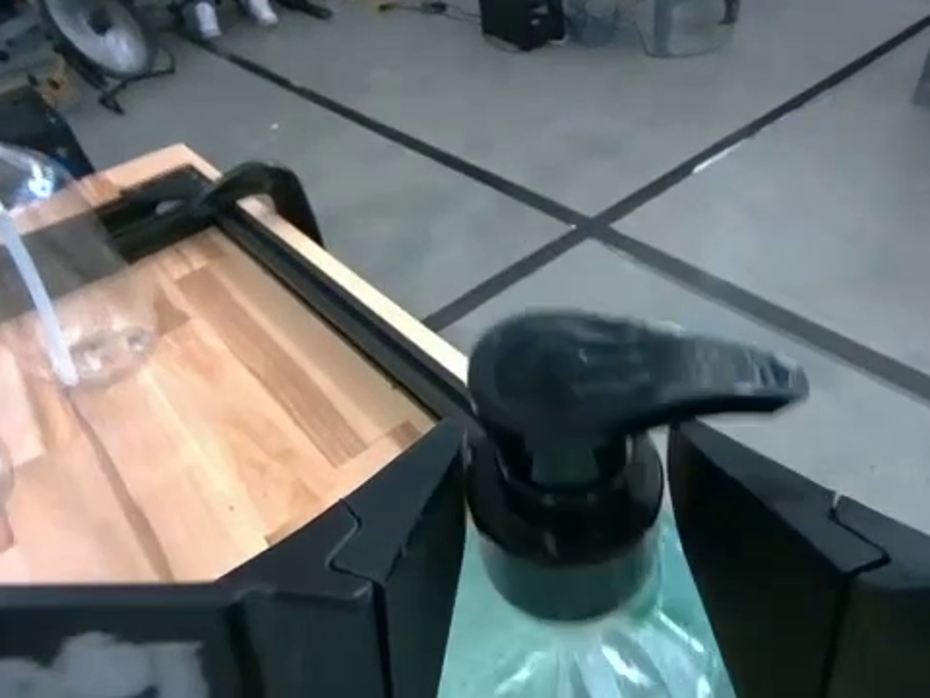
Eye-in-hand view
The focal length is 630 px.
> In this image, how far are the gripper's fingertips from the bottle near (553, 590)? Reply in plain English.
Around 0.024 meters, I'd say.
